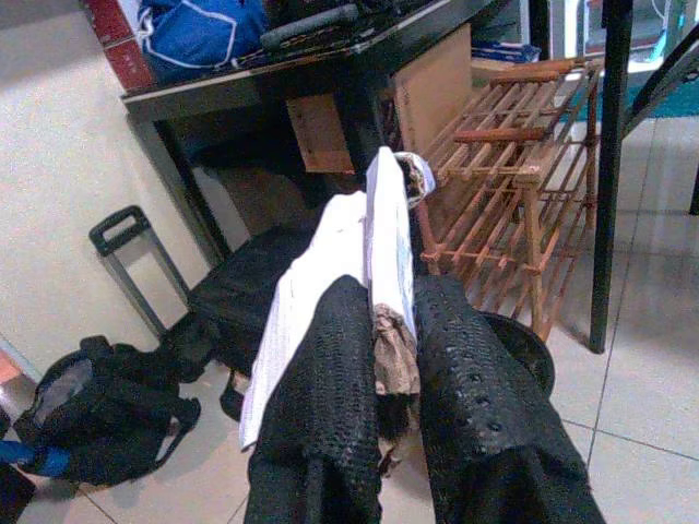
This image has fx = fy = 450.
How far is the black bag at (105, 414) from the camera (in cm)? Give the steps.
True size ≈ 33.4 cm
Opposite edges: (35, 396), (184, 435)
Size in pixels = √((184 − 35)² + (435 − 396)²) = 154 px
Distance = focal length × true size / size in pixels = 450 × 33.4 / 154 = 97.6 cm
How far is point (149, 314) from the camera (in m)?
1.21
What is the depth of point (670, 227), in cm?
117.2
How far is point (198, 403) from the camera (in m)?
1.09
